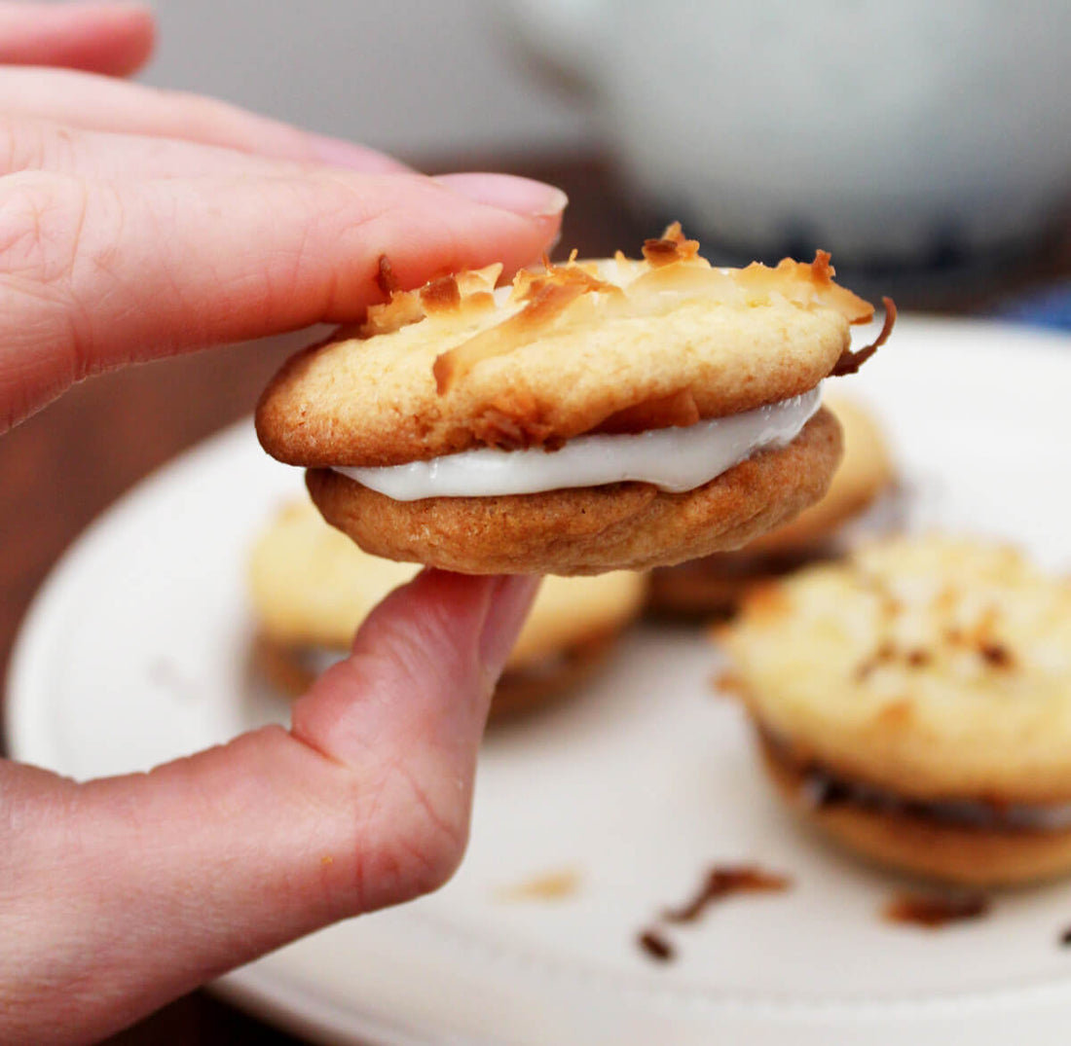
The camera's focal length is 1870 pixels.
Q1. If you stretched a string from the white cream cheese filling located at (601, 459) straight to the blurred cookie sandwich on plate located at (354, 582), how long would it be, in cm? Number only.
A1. 12.5

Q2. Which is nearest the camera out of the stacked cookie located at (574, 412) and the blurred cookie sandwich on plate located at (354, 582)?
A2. stacked cookie

